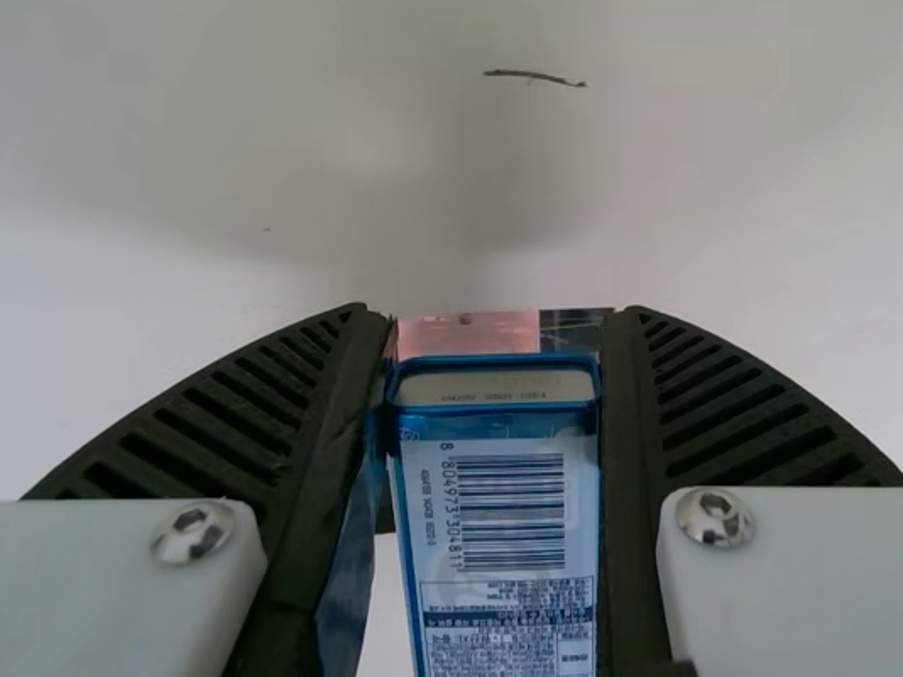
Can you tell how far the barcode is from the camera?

About 0.113 metres.

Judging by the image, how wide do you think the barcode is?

About 0.018 metres.

